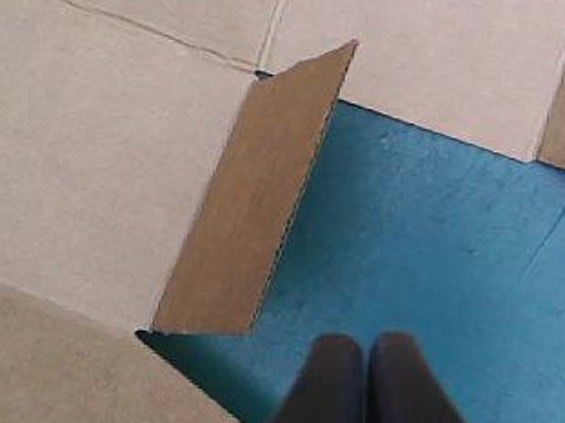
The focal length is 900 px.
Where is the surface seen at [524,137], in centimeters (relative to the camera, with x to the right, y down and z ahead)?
(8.4, -2.6, 30.8)

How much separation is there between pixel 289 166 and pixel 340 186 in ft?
0.24

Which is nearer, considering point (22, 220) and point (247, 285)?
point (247, 285)

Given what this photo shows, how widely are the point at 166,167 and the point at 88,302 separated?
5.5 cm

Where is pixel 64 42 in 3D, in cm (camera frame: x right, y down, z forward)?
(-7.9, -6.2, 33.2)

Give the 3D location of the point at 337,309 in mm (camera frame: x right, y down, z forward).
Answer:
(19, 35, 318)

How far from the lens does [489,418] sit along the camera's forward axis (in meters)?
0.31

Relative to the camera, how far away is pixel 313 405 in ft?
0.32

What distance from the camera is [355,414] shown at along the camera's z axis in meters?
0.10

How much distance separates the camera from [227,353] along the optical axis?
324 millimetres

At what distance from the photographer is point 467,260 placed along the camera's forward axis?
0.31 meters

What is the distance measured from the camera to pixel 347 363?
0.354ft

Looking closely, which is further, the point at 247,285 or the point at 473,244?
the point at 473,244

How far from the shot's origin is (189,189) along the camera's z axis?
32.5cm

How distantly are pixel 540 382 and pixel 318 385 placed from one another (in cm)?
22.5

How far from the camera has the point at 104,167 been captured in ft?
1.08

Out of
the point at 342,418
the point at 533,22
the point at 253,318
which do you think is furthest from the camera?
the point at 533,22

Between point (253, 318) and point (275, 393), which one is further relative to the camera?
point (275, 393)

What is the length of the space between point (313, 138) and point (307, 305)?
0.10m

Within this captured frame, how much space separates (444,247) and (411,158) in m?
0.03

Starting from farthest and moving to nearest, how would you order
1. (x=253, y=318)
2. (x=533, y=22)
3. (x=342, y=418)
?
1. (x=533, y=22)
2. (x=253, y=318)
3. (x=342, y=418)

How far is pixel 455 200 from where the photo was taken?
1.025 ft

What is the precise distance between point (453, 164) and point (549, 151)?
0.110 feet
